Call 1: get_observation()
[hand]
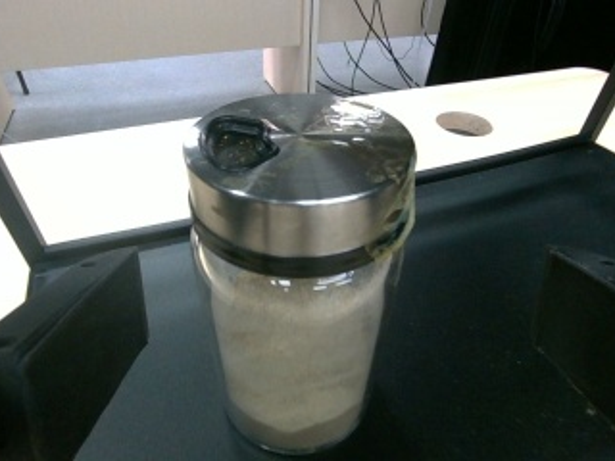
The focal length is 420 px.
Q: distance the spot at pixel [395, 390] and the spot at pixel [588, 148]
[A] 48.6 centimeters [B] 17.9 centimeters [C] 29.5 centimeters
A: C
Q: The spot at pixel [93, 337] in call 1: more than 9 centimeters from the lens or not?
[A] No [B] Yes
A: A
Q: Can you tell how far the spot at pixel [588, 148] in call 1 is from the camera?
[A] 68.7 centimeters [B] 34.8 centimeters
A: B
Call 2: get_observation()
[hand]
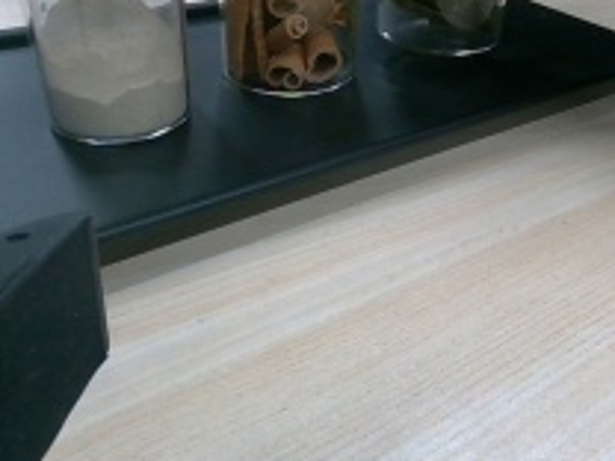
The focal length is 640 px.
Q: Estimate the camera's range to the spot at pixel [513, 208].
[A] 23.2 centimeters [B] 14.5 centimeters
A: A
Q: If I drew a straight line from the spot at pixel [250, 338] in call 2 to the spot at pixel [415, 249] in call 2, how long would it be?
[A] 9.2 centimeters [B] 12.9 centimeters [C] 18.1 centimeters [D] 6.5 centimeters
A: D
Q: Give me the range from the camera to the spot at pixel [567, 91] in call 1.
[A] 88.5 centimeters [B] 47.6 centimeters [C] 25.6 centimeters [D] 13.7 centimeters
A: B
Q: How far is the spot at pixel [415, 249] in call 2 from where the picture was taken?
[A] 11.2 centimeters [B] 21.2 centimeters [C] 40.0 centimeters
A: B
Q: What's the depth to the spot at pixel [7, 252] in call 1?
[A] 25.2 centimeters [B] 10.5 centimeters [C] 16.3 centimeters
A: A
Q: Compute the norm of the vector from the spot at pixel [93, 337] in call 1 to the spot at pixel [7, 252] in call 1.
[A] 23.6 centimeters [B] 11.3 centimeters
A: A
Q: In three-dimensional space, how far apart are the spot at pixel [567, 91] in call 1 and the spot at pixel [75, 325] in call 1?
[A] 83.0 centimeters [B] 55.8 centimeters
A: B
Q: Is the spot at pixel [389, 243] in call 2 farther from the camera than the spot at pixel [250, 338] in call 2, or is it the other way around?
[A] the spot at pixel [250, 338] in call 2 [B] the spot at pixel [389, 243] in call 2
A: B
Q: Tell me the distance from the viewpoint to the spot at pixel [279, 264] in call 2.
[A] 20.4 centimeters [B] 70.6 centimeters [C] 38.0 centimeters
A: A
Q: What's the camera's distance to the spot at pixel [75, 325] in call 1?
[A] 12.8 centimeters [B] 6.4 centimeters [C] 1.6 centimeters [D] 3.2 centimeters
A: B
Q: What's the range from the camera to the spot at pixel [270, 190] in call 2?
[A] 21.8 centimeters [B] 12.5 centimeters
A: A
